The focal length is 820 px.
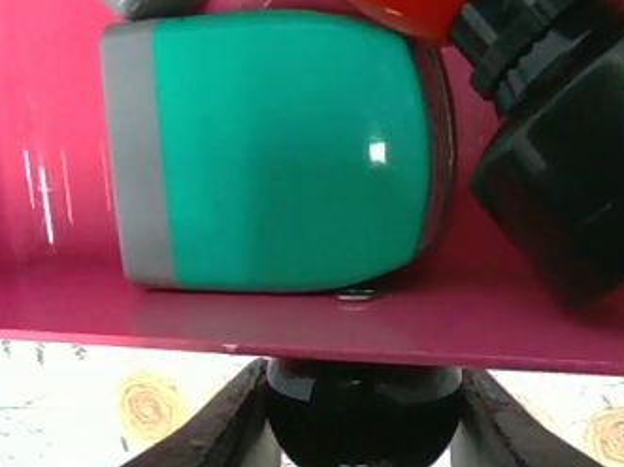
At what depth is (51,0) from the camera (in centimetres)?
14.9

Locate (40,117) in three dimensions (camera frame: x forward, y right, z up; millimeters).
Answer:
(155, -50, 21)

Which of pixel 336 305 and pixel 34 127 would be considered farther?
pixel 34 127

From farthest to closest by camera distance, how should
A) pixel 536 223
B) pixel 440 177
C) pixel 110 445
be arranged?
pixel 110 445 > pixel 440 177 > pixel 536 223

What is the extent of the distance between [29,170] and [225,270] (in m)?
0.06

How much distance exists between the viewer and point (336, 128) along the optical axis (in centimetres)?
11.3

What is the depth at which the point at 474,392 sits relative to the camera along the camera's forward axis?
0.12 metres

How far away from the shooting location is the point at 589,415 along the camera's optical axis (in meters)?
0.27

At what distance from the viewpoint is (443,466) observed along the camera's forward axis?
0.29 meters

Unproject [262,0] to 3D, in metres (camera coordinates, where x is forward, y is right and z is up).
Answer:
(0.131, -0.007, 0.036)

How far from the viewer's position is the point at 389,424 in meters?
0.12

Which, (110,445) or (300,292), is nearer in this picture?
(300,292)

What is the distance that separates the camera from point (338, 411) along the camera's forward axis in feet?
0.40

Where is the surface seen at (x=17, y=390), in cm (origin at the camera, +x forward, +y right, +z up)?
(36.8, -13.0, -7.0)

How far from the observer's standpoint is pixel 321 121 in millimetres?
114

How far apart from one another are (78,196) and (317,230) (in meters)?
0.06

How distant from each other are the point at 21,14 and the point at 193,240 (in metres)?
0.06

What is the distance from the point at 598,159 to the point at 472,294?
4.0 centimetres

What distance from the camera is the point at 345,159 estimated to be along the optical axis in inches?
4.49

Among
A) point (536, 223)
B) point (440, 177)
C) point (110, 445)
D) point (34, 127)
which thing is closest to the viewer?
point (536, 223)

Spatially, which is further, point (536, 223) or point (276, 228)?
point (276, 228)

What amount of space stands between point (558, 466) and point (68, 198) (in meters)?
0.10

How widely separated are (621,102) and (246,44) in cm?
5.2
